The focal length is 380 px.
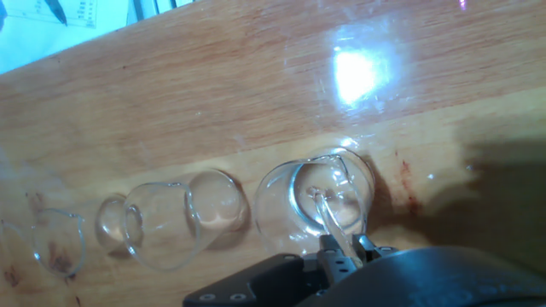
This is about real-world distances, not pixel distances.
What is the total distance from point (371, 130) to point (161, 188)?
249 millimetres

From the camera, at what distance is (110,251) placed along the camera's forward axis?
48.7 centimetres

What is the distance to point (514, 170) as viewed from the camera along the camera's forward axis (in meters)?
0.335

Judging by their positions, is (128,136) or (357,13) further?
(128,136)

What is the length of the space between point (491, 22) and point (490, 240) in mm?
189

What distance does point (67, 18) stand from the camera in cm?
46.3

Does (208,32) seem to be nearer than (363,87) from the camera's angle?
No

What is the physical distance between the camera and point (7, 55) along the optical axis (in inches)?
19.86

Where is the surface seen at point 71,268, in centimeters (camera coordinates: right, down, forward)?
(-27.3, 14.9, 51.1)

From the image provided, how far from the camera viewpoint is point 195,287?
454mm

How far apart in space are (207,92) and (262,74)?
6.6 centimetres

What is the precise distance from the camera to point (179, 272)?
0.459m

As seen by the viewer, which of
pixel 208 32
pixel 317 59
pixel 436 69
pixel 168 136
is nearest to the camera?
pixel 436 69

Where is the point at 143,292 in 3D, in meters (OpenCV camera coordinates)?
(-0.166, 0.169, 0.479)

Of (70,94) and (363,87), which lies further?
(70,94)

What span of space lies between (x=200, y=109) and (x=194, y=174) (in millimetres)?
74

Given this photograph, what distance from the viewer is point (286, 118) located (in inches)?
15.53

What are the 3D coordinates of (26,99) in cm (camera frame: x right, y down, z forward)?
(-32.5, -7.2, 50.0)

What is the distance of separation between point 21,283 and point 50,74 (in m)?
0.301

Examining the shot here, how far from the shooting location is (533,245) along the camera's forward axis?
0.337 meters

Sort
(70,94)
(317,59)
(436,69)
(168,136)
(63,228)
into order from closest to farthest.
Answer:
(436,69) → (317,59) → (168,136) → (70,94) → (63,228)

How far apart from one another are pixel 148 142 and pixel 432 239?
323 millimetres

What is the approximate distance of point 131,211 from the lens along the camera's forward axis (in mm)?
469
